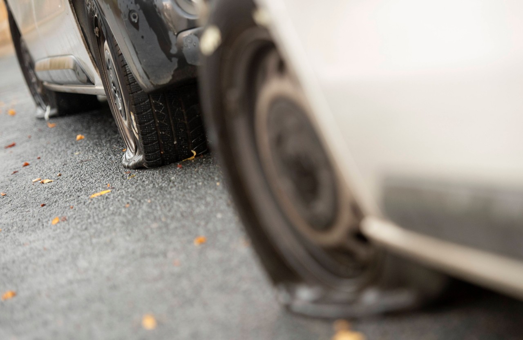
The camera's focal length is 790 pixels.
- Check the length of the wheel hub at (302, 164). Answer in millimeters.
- 224 millimeters.
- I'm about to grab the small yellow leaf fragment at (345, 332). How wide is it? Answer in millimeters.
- 28 millimeters.
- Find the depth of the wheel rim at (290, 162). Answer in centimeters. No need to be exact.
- 127 centimeters.
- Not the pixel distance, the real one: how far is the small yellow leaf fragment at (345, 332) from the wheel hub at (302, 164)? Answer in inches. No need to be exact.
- 11 inches.
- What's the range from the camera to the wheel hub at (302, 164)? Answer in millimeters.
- 1250 millimeters.
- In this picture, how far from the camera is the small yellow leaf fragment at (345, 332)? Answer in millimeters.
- 1244 millimeters.
